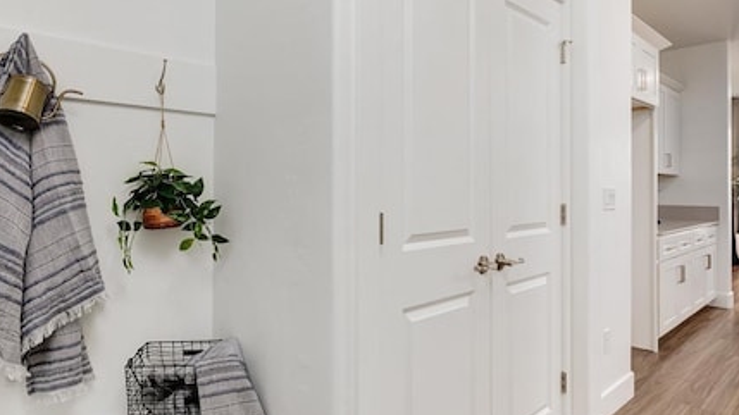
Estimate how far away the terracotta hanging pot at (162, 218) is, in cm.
139.6
